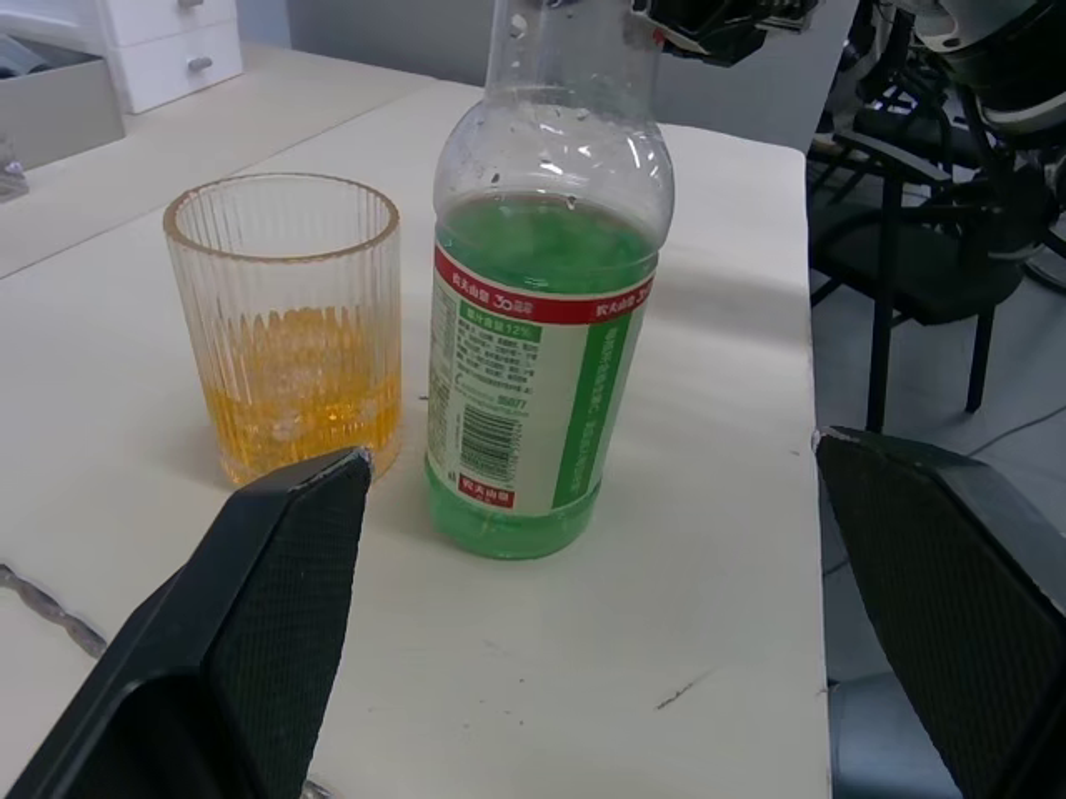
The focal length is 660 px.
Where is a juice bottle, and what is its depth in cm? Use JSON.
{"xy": [553, 195], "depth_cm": 15.2}
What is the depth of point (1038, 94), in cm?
27.7
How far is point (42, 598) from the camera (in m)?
0.192
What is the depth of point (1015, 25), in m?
0.264
